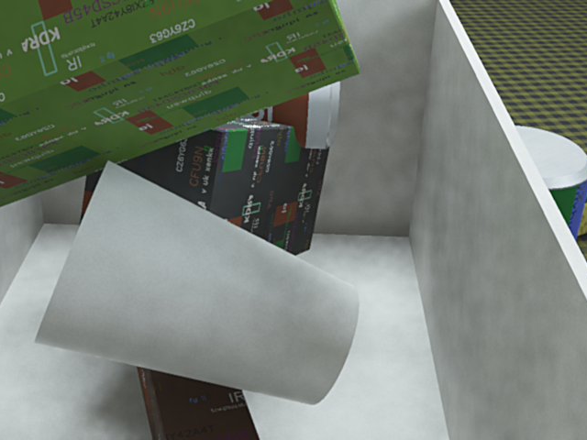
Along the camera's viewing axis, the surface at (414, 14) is 49.7 cm out.
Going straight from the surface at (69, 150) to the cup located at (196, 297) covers 7.2 cm.
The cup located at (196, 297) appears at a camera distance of 31.0 cm.
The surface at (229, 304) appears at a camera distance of 31.4 cm.
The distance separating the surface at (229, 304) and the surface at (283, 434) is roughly 12.2 cm.
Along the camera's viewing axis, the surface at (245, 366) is 32.3 cm out.
